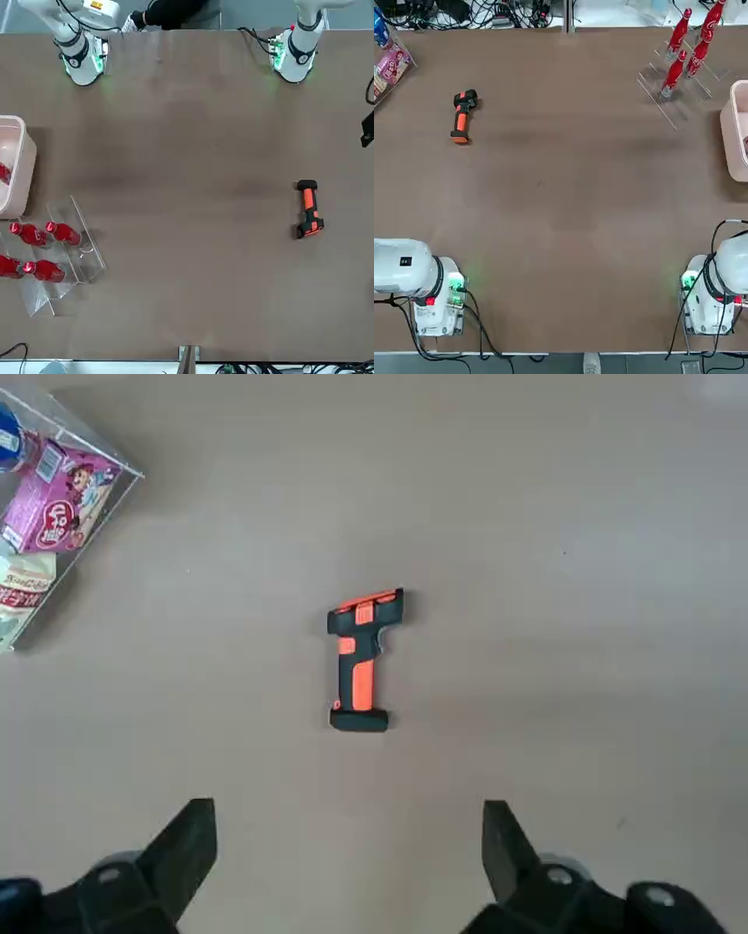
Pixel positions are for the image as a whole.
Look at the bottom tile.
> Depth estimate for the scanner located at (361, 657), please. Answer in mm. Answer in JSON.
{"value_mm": 580}
